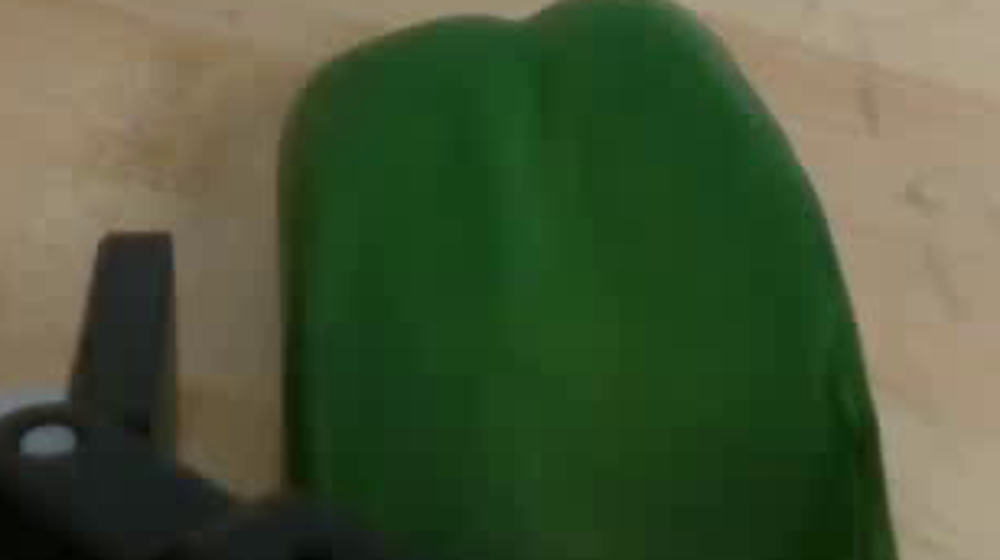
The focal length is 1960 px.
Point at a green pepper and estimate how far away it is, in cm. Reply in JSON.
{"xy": [581, 369], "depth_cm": 19.5}
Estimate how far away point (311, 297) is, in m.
0.201
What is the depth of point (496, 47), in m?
0.219
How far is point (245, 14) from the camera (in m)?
0.278
